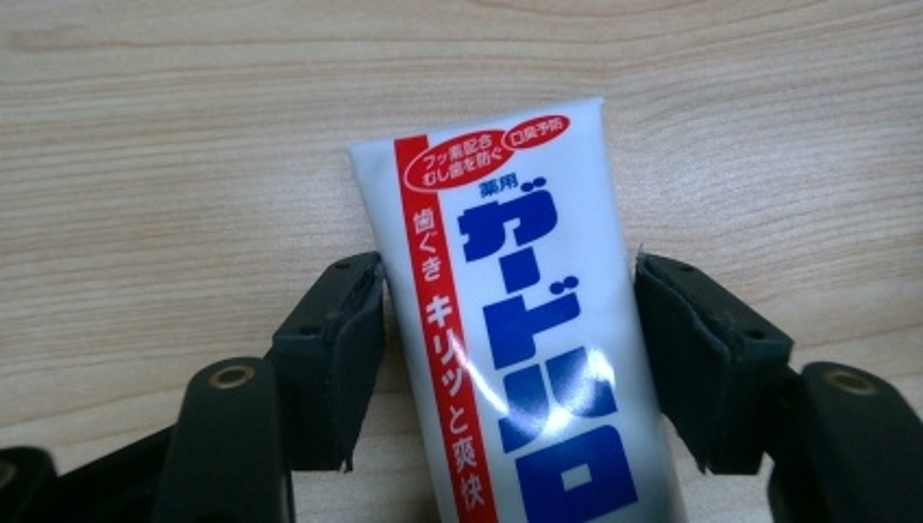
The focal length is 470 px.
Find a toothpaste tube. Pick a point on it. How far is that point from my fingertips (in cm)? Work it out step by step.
Where the fingertips would meet: at (502, 293), depth ≈ 11.4 cm
Toothpaste tube: at (523, 327), depth ≈ 7.3 cm
Forward = object depth − fingertip depth = 7.3 − 11.4 = -4.1 cm
Right of the fingertips ≈ 0.0 cm
Down from the fingertips ≈ 0.3 cm
Total distance = √(forward² + right² + down²) = √((-4.1)² + 0.0² + 0.3²) = 4.1 cm
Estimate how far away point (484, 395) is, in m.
0.069
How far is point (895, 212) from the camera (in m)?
0.115
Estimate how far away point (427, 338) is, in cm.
7.6
